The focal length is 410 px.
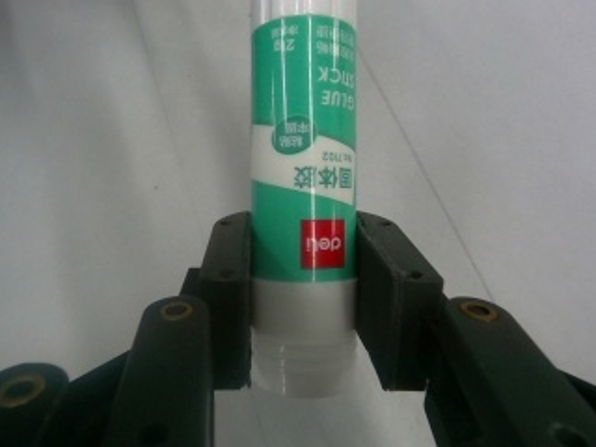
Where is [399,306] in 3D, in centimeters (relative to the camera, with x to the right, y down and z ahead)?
(1.8, 1.5, 7.3)

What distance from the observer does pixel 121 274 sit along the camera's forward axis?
15.7cm

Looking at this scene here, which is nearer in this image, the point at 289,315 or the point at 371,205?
the point at 289,315

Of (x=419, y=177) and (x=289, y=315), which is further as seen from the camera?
(x=419, y=177)

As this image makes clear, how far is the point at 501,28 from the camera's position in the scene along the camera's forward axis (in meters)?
0.18

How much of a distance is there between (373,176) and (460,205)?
0.04 m

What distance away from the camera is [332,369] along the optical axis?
8.3cm

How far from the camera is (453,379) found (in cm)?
6.8

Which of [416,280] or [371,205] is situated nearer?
[416,280]

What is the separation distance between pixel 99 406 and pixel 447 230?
132 mm

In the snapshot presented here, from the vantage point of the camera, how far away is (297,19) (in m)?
0.07

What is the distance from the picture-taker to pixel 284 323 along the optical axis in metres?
0.08

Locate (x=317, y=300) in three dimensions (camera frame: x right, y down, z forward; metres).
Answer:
(0.004, 0.015, 0.081)

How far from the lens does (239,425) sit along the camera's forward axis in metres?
0.14

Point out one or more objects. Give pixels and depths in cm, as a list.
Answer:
- tube (304, 187): 7.6 cm

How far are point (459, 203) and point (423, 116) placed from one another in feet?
0.13

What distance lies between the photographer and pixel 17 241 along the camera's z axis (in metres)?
0.16

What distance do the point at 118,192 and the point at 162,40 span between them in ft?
0.26
